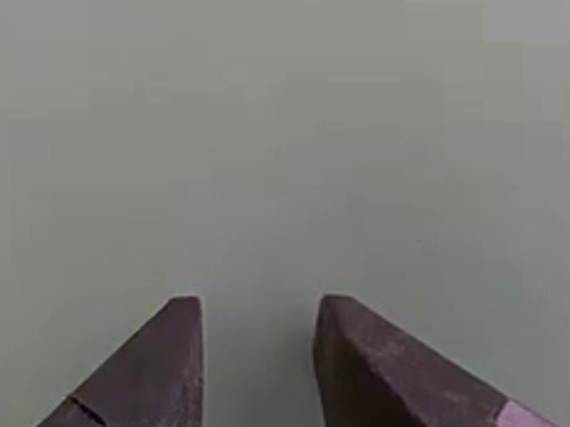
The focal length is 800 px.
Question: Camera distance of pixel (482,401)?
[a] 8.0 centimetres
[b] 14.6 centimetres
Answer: a

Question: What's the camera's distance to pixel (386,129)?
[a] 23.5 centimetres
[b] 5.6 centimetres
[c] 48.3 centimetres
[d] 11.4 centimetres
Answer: d

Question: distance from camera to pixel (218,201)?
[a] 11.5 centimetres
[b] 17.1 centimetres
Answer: a

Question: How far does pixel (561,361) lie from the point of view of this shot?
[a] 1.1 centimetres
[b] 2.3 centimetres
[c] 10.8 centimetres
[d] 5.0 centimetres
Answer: c

